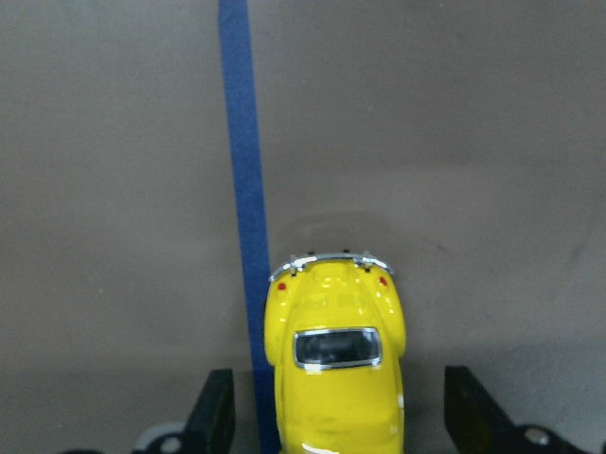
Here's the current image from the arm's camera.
Input: Checking: how far is the yellow beetle car at pixel column 333, row 327 from my camera right now (centimeters)?
Output: 12.9
Input: How much distance lies between pixel column 171, row 140 and pixel column 475, row 271, point to point (centimeters)?
Output: 11.6
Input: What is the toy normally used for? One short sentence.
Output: It is normally used for play or for display as a collectible.
Input: Is pixel column 420, row 431 in excess of 7.9 cm from the lens? (yes/no)
Output: Yes.
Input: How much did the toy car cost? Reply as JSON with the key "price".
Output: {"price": "can't tell from the photo"}
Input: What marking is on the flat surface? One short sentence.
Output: A straight blue stripe runs along the grayish-brown surface.
Input: How far away from the viewer does pixel column 259, row 300 sit (centimeters)?
Output: 16.1
